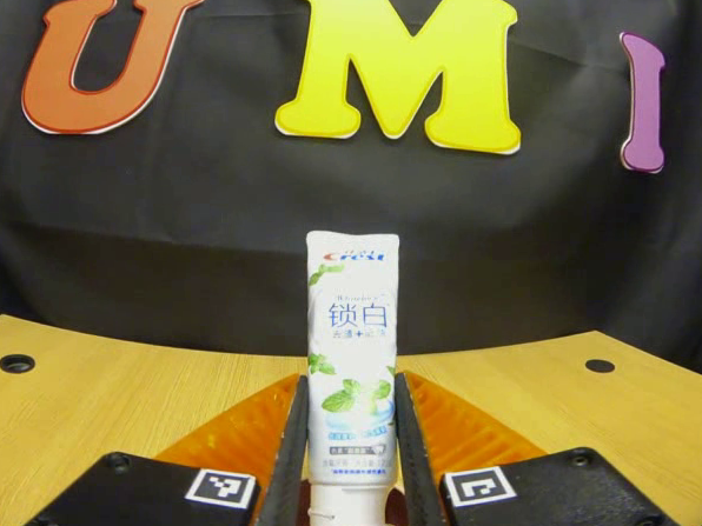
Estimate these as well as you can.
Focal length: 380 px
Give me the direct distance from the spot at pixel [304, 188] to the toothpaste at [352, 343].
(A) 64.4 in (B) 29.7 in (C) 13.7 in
C
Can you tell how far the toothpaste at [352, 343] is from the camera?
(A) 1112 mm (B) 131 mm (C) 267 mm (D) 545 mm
B
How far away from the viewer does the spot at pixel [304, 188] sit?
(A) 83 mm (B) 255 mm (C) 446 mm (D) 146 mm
C
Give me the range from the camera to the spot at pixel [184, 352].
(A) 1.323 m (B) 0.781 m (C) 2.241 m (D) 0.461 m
D
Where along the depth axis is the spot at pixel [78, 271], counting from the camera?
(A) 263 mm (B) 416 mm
B
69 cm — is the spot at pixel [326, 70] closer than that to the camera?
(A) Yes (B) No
A
